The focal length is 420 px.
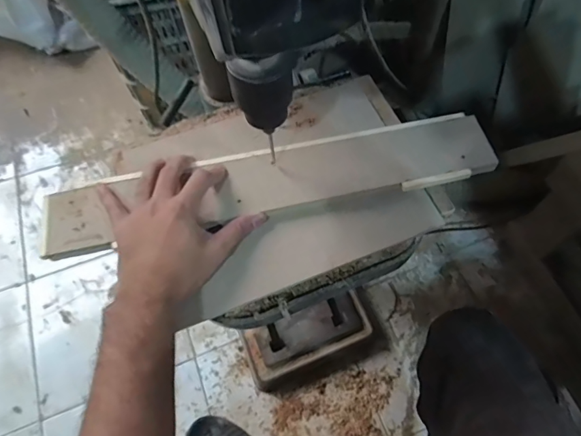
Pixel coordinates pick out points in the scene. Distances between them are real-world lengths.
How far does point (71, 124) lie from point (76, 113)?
3.6cm

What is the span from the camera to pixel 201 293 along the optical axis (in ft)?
1.290

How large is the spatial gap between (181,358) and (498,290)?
697mm

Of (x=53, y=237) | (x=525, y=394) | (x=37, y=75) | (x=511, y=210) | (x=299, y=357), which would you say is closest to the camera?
(x=53, y=237)

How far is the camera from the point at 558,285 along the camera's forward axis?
81.4cm

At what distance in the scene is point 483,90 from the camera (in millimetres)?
979

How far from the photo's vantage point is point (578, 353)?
2.737 feet

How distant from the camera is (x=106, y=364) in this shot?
0.312 meters

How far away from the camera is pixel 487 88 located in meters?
0.978

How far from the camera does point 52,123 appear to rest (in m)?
1.201

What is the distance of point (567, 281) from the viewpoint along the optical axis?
80.2 centimetres

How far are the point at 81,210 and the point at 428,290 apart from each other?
71.4 centimetres

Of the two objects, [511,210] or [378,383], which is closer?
[378,383]

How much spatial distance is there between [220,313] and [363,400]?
0.545 metres

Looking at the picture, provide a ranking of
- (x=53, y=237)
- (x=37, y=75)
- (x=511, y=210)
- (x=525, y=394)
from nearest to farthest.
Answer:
(x=53, y=237) < (x=525, y=394) < (x=511, y=210) < (x=37, y=75)

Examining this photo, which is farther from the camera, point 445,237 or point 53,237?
point 445,237

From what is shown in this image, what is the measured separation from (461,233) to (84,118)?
40.65 inches

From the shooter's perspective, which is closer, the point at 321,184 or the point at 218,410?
the point at 321,184

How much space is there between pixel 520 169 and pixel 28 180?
118.5 centimetres

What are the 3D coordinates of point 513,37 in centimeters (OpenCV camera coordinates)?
(51.6, -41.7, 93.2)

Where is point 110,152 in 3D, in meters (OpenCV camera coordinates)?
(-0.465, -0.171, 1.142)

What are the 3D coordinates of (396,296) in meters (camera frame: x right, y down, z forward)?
(0.236, 0.173, 0.914)

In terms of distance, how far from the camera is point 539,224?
797 millimetres
